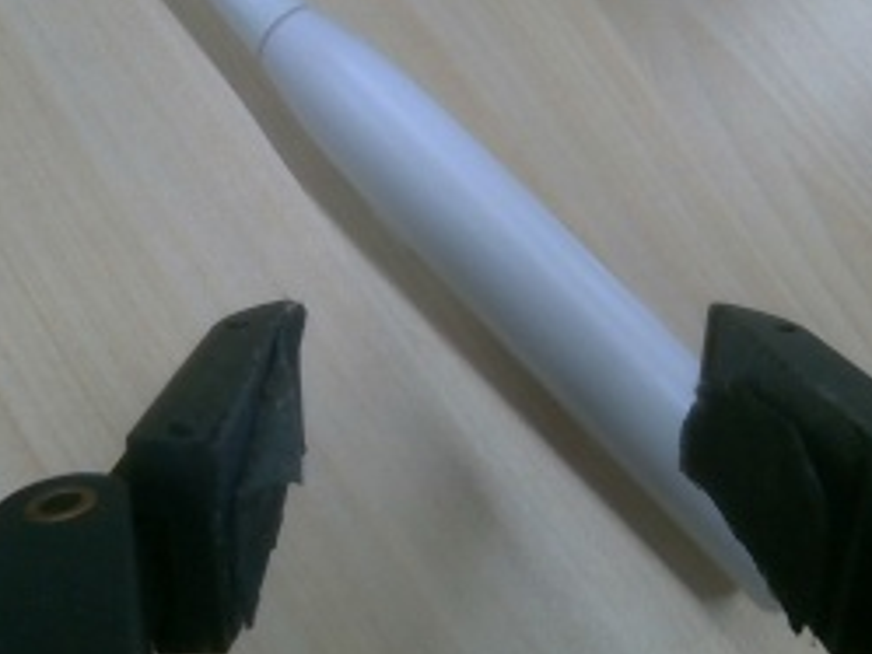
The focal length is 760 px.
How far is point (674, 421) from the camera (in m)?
0.143
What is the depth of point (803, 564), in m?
0.076
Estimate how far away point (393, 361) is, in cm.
15.8
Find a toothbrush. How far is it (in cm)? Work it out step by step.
Pixel: (576, 330)
Endpoints: (427, 261), (512, 179)
Size in pixels = √((512 - 427)² + (261 - 179)²) = 118 px
True size ≈ 2.4 cm
Depth = focal length · true size / size in pixels = 760 · 2.4 / 118 = 15.5 cm
